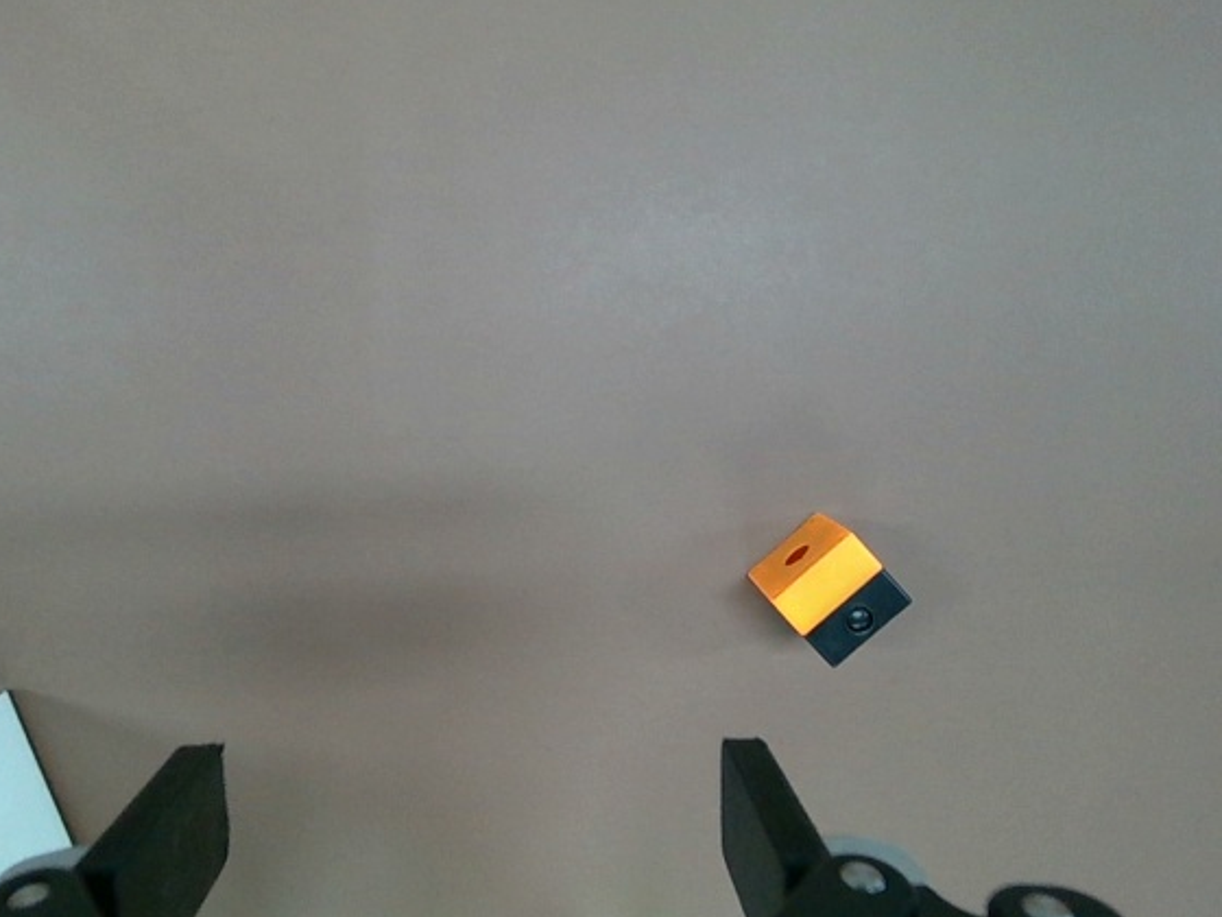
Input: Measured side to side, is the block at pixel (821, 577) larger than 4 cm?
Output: Yes.
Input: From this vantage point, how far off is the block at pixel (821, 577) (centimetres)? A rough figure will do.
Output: 57 cm.
